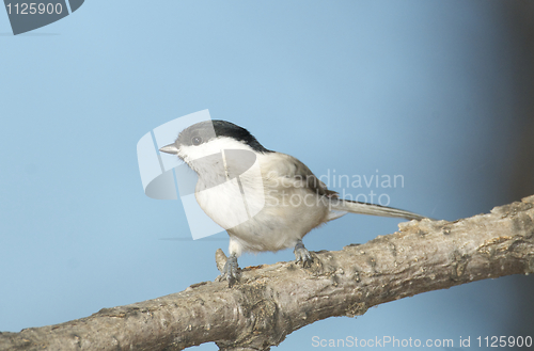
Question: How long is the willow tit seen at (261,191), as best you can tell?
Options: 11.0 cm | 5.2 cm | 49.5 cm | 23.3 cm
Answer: 11.0 cm

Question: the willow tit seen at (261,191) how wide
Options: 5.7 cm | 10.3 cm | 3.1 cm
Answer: 5.7 cm

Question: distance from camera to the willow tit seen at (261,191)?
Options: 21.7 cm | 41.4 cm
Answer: 21.7 cm

